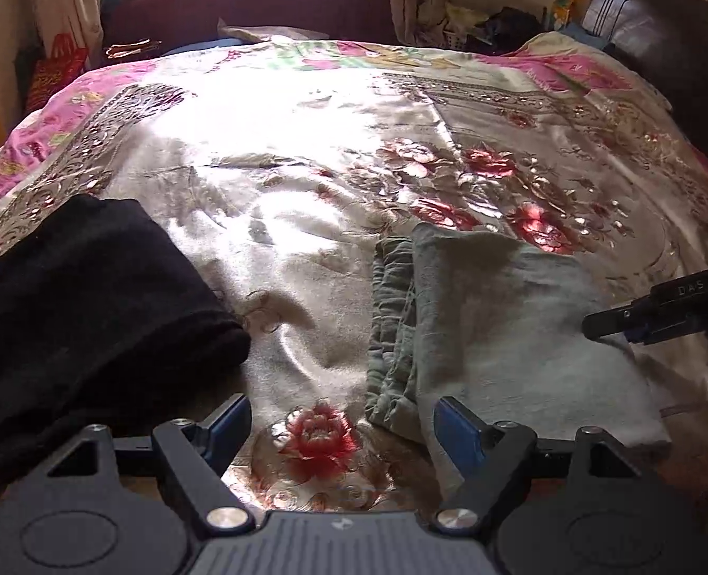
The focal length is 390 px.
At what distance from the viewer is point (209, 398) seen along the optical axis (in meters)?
0.250

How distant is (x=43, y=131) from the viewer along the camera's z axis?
61.5 cm

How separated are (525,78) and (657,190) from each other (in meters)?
0.549

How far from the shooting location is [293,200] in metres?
0.399

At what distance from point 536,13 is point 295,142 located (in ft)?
6.591

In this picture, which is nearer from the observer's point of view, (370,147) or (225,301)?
(225,301)

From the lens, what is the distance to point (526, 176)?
530 mm

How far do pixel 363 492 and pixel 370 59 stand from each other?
3.639 ft

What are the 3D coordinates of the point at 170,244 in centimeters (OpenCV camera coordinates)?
(-16.1, -4.0, 32.0)

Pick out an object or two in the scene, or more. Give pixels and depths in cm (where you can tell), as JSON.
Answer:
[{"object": "dark headboard", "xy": [675, 51]}, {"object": "folded black garment", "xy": [75, 314], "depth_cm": 23.9}, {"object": "floral bedspread", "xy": [296, 208], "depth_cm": 39.0}]

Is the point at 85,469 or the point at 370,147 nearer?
the point at 85,469

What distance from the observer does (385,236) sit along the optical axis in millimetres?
367

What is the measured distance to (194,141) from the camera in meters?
0.476

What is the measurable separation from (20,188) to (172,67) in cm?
66.3

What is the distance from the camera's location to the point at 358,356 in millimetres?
280

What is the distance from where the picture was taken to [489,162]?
0.545 m

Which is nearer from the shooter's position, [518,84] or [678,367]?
[678,367]

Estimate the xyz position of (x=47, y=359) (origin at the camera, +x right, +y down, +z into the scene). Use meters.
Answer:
(-0.214, 0.047, 0.209)
